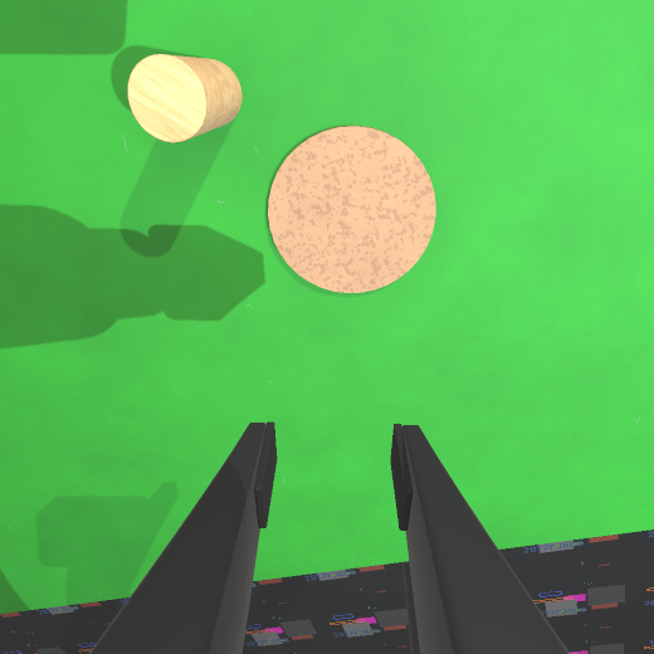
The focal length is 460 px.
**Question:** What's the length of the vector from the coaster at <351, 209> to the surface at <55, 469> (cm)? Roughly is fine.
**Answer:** 31 centimetres.

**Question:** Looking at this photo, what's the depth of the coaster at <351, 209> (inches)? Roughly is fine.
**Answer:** 10 inches.

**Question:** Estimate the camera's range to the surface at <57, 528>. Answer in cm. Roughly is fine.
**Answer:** 39 centimetres.

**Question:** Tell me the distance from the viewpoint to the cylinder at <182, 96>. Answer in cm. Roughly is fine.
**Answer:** 17 centimetres.

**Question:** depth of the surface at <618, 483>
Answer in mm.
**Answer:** 333 millimetres.

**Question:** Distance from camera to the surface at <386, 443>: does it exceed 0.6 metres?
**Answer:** No.

